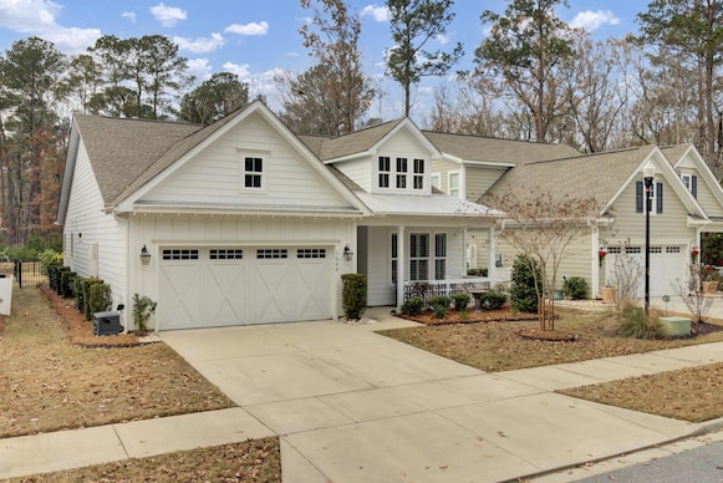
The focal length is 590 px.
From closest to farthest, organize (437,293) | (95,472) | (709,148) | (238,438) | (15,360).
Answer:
1. (95,472)
2. (238,438)
3. (15,360)
4. (437,293)
5. (709,148)

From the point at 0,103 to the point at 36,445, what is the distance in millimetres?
43293

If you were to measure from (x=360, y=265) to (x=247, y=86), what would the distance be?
28.0 m

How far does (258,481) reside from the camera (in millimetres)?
5734

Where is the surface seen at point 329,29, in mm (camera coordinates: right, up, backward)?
(-1862, 12217, -34107)

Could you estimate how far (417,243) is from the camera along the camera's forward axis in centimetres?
1964

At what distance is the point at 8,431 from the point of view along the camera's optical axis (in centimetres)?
697

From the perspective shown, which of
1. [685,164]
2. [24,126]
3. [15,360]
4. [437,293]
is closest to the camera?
[15,360]

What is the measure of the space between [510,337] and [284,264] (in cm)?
599

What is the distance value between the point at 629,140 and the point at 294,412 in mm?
37429

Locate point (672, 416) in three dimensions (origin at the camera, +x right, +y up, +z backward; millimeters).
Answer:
(4184, -2351, -8010)

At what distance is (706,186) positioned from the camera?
26399 mm

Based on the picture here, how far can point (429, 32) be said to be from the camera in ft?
118

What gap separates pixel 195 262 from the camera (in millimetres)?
14416

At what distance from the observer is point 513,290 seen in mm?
17916

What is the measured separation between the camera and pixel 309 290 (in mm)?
15913

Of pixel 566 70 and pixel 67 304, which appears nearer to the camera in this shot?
pixel 67 304

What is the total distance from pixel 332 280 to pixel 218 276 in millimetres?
3139

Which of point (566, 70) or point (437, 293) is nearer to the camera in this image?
point (437, 293)

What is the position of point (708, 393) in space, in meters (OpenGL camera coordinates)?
(5.31, -2.33, -9.11)

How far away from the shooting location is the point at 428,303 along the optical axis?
55.7ft

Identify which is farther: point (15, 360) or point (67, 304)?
point (67, 304)

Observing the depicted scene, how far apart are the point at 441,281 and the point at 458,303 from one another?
3.22 ft
